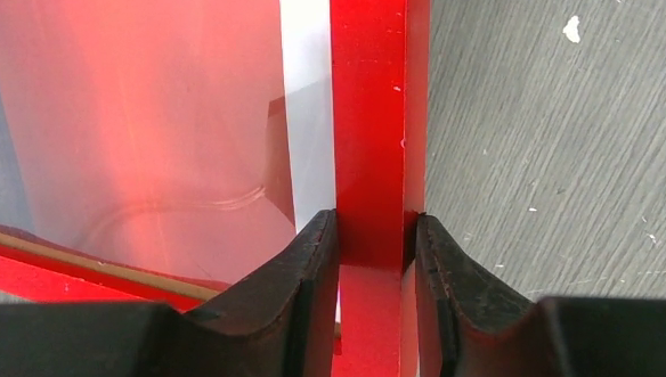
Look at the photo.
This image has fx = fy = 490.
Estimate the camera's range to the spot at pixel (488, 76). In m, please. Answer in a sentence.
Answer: I'd say 0.203 m.
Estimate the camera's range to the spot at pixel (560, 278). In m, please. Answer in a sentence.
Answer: I'd say 0.236 m.
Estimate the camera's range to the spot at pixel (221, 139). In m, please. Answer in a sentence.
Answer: I'd say 0.166 m.
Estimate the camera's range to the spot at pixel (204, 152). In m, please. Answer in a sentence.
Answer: I'd say 0.172 m.
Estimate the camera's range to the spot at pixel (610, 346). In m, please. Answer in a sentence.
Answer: I'd say 0.031 m.
